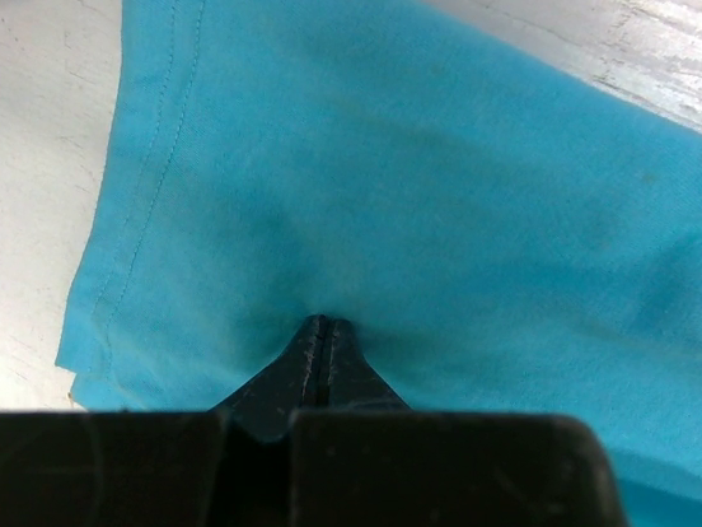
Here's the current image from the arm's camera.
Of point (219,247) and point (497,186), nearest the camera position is point (497,186).
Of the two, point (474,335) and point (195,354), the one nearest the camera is point (474,335).
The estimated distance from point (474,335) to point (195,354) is 9.2cm.
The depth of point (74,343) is 18.6cm.
